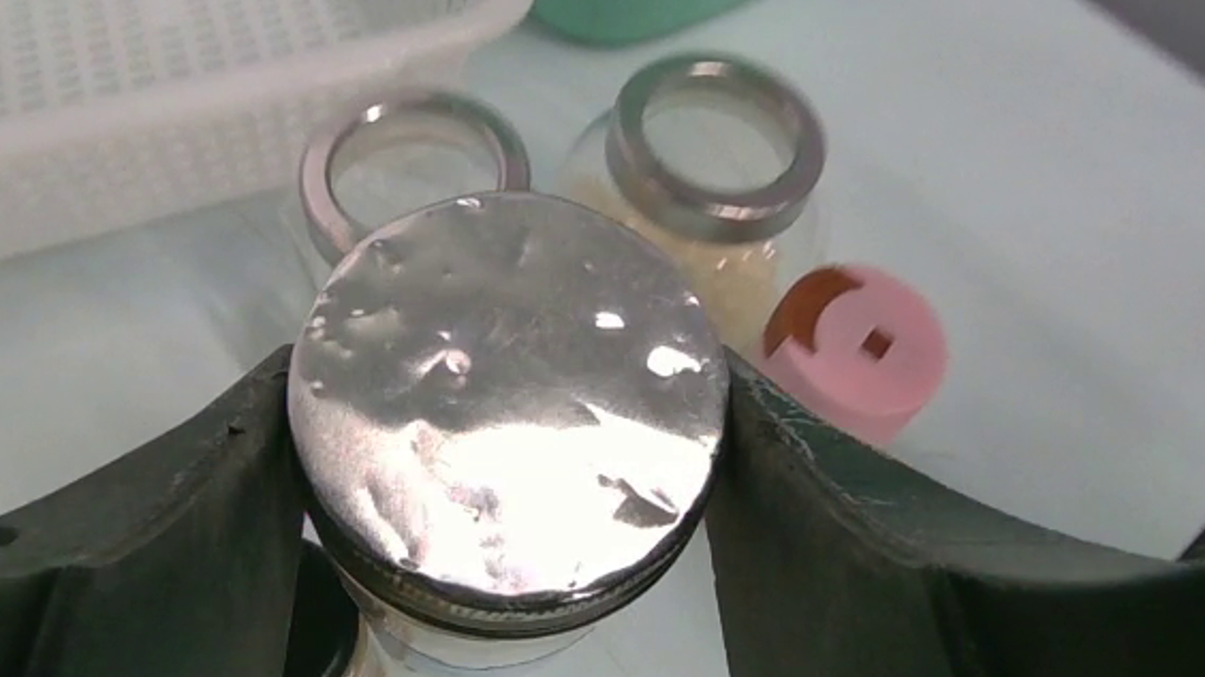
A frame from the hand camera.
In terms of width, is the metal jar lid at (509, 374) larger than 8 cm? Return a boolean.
false
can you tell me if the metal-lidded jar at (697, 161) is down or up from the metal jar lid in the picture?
up
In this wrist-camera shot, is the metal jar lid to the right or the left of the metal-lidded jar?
left
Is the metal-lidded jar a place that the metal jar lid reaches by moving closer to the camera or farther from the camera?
farther
